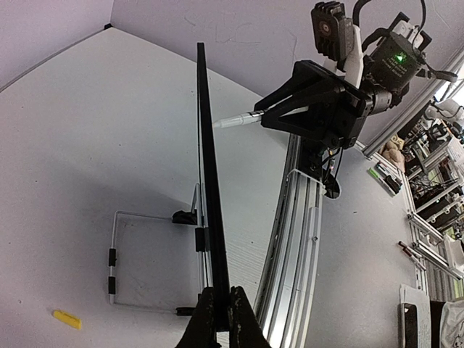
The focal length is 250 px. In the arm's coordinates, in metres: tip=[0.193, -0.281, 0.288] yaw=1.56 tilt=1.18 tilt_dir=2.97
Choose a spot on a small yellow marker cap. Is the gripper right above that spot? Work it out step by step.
Small yellow marker cap: at (61, 315)
Spot straight below the gripper: (154, 325)
Gap right in the picture ≈ -0.135 m
Gap up in the picture ≈ -0.014 m, after correcting for the viewing angle (in raw pixels, the point is above the landing spot)
Picture right, in the arm's axes = (cos(yaw), sin(yaw)) = (cos(1.56), sin(1.56)) = (0.011, 1.000)
Picture up, in the arm's axes = (-sin(yaw), cos(yaw)) = (-1.000, 0.011)
Move = gap right × picture right + gap up × picture up = -0.135 × (0.011, 1.000) + (-0.014) × (-1.000, 0.011) = (0.013, -0.135) m
Target = tip + move = (0.193, -0.281) + (0.013, -0.135) = (0.206, -0.416) m
Length of the move = √(0.013² + (-0.135)²) = 0.136 m
Lined up (within 0.02 m)? 0.136 ≥ 0.02, so no
